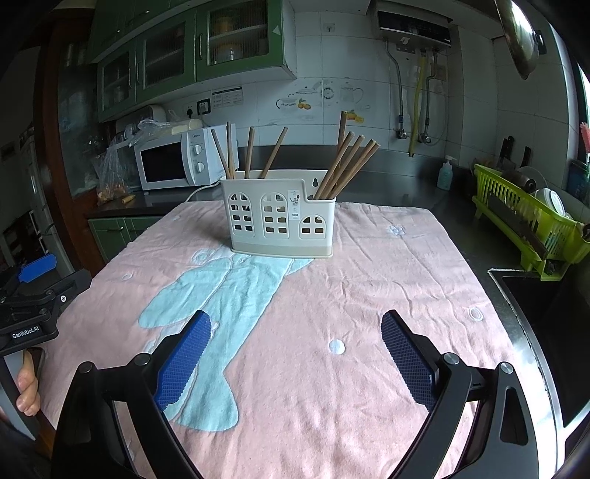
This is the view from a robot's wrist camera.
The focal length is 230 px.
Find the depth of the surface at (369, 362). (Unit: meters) About 0.229 m.
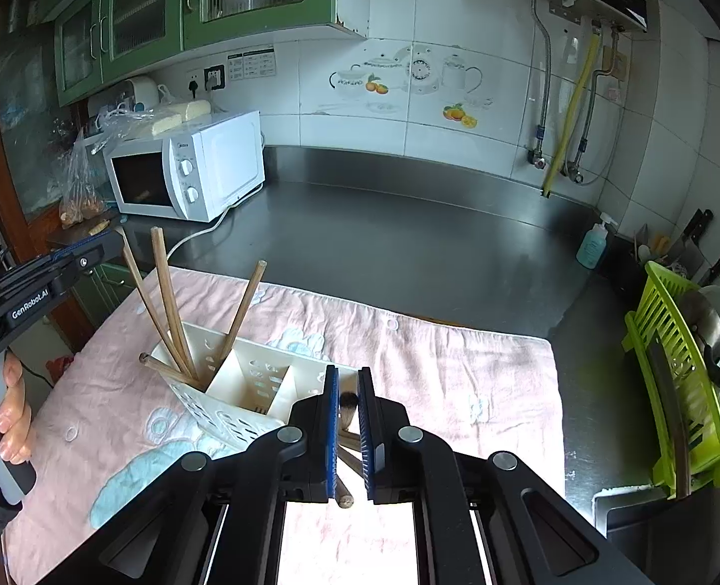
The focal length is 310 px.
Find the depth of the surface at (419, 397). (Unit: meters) About 0.388 m.
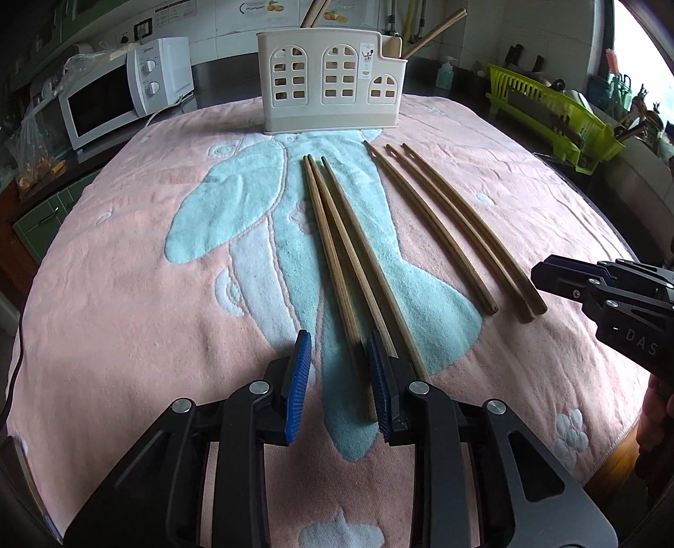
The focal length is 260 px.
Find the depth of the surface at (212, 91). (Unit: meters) About 0.669 m.
